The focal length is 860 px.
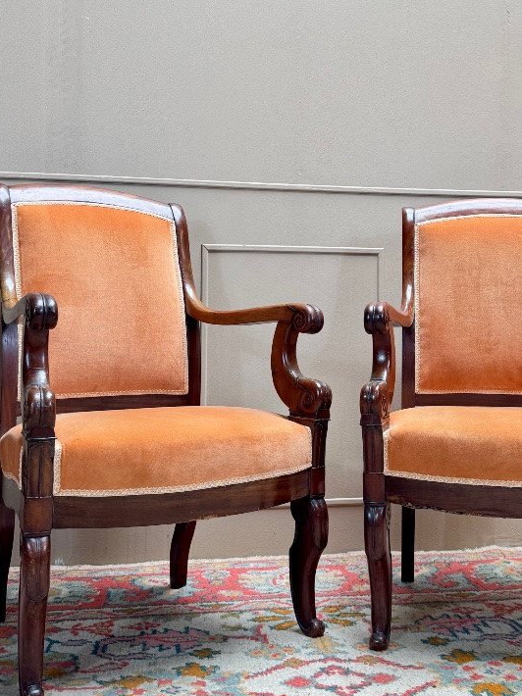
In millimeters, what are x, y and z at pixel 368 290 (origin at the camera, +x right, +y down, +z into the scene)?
(345, -185, 2748)

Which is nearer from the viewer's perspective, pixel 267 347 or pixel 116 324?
pixel 116 324

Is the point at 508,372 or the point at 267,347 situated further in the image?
the point at 267,347

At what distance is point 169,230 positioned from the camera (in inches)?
92.6

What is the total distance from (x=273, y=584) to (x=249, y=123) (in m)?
1.40

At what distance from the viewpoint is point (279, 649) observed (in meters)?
1.89

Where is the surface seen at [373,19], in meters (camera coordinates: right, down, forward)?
(0.37, -1.07, 2.76)

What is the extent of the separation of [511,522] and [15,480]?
5.53 feet

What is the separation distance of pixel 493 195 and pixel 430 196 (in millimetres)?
224

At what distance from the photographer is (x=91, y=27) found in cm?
264

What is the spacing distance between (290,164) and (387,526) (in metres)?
1.29

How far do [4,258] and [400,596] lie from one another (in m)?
1.32

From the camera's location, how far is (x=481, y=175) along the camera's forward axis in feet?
9.18

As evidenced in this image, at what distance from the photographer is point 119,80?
2.65 meters

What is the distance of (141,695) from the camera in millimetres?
1655

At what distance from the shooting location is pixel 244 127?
8.90 feet

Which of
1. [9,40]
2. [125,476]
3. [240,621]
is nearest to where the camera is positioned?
[125,476]

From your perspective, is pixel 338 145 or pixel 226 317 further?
pixel 338 145

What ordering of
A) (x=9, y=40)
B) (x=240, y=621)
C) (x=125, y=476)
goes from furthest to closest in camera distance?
(x=9, y=40), (x=240, y=621), (x=125, y=476)

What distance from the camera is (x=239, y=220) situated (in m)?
2.70

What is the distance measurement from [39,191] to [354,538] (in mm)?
1426

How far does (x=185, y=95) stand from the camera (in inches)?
106

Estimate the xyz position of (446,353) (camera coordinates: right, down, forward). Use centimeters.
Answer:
(50, 1, 231)
